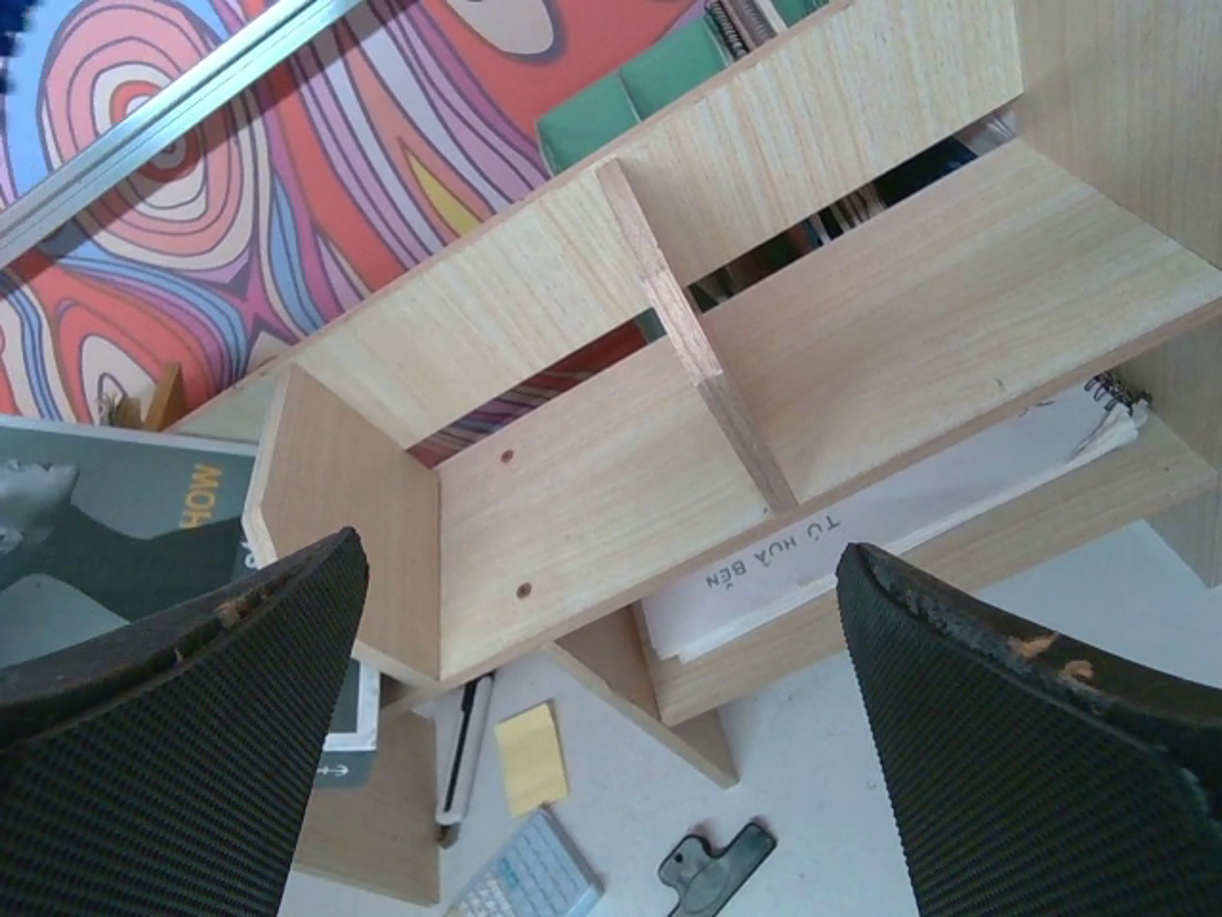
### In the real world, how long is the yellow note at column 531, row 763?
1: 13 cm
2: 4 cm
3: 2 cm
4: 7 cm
4

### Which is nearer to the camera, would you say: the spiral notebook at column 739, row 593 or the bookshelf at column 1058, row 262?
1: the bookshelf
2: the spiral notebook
1

